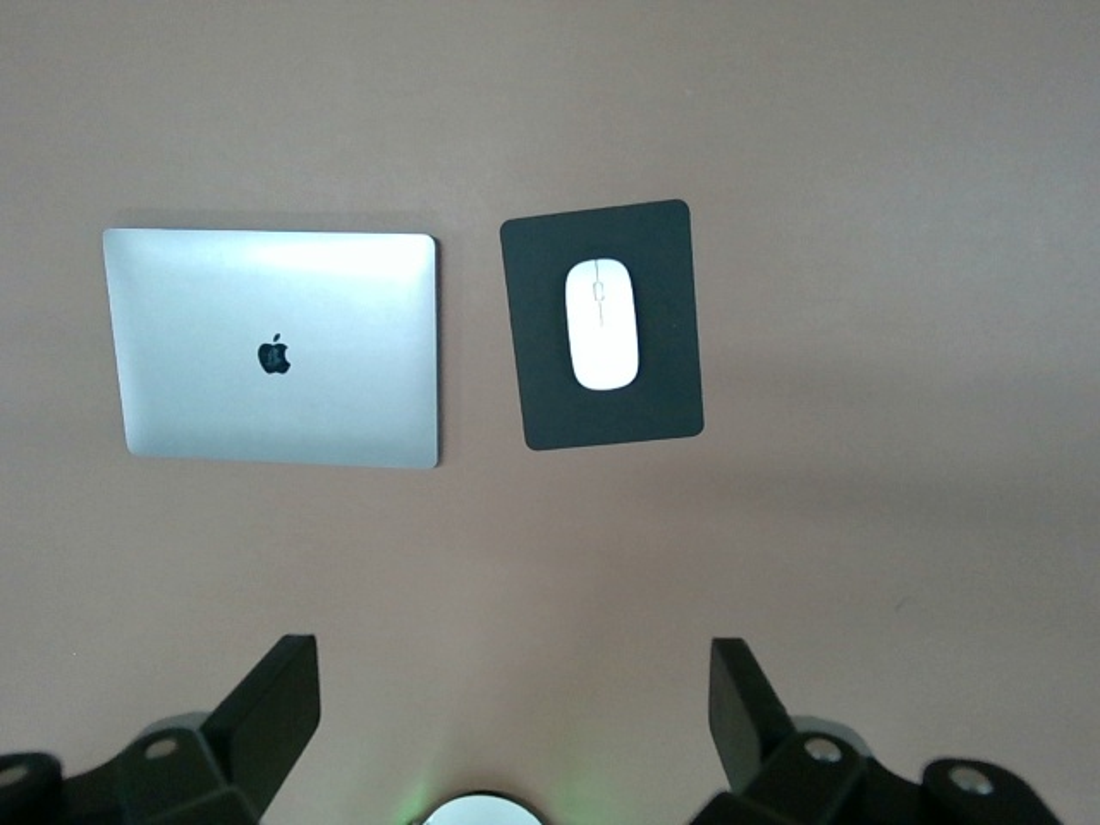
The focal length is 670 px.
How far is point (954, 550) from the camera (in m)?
0.620
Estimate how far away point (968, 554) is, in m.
0.620
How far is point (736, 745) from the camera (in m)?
0.129
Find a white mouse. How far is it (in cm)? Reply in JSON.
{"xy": [602, 318], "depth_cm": 57.0}
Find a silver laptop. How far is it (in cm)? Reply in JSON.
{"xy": [268, 344], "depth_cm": 61.0}
